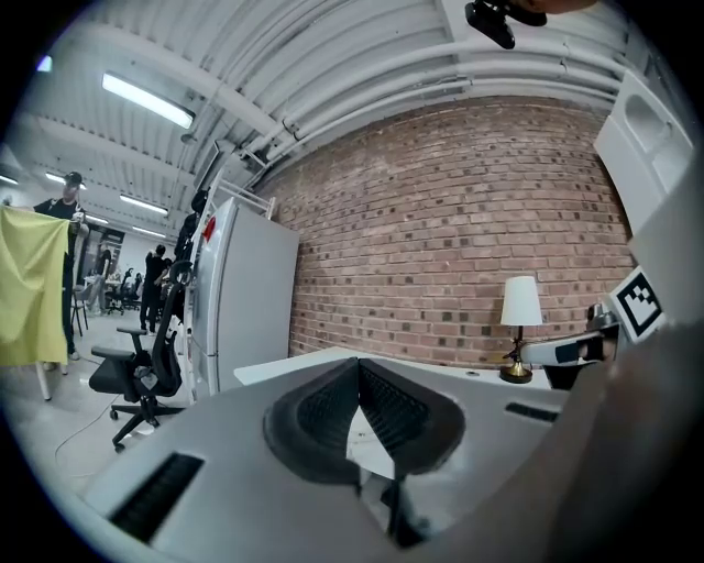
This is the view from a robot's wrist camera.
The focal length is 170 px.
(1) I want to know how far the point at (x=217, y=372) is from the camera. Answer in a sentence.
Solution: That's 64.1 centimeters.
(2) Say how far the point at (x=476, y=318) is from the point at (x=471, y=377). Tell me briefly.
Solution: 25.2 centimeters
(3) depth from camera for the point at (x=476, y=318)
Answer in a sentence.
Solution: I'd estimate 61.4 centimeters.
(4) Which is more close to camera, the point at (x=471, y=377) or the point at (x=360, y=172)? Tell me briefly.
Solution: The point at (x=471, y=377), it seems.
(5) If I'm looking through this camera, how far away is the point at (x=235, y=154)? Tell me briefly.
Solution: Around 143.6 centimeters.
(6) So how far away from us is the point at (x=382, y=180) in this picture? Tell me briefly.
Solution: Close to 96.4 centimeters.
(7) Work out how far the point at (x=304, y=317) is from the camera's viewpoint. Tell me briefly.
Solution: Around 111.5 centimeters.
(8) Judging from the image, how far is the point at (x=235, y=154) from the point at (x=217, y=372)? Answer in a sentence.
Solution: It comes to 220.0 centimeters.
